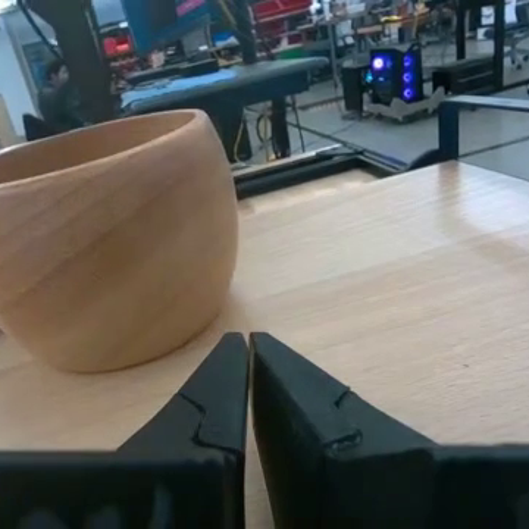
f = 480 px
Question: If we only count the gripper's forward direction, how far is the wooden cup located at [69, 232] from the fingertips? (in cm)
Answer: 1.9

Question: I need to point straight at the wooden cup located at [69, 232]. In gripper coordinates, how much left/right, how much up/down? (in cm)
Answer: left by 4.3 / up by 2.1

